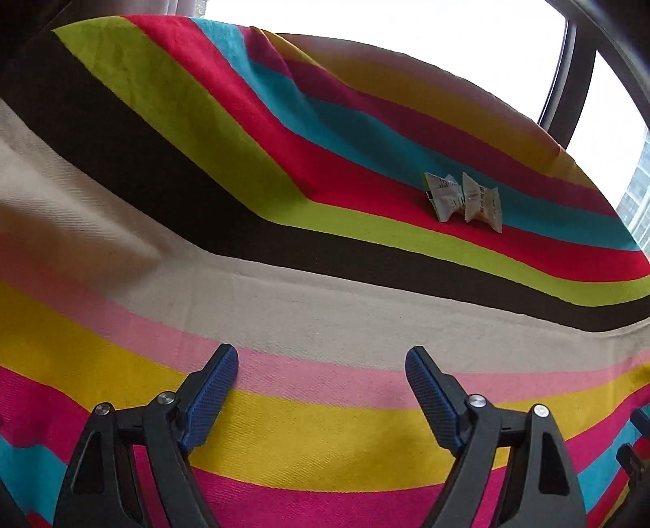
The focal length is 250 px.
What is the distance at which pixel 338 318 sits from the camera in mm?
143

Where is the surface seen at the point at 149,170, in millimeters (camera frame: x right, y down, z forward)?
(-105, -66, 116)

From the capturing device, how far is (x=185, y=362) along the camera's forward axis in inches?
4.26

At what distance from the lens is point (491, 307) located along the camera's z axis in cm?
17.3

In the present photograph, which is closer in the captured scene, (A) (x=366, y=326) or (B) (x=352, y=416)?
(B) (x=352, y=416)

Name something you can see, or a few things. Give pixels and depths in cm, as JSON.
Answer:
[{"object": "striped cloth", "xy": [284, 308], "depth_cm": 14.1}]

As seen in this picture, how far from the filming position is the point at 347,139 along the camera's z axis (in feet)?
0.816

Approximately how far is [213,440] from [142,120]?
0.177 meters

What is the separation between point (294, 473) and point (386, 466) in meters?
0.043

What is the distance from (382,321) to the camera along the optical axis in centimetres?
14.7

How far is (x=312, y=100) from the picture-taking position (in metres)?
0.226

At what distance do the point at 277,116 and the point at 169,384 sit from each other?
9.06 inches

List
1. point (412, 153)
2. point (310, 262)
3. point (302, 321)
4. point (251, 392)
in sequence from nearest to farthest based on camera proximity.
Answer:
point (251, 392), point (302, 321), point (310, 262), point (412, 153)

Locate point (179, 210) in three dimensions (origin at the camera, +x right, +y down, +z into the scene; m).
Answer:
(-0.094, -0.045, 0.142)

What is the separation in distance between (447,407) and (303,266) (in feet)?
0.394

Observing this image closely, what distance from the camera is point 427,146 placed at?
0.862ft

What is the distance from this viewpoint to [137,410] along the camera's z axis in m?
0.061

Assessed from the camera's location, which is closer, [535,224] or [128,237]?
[128,237]
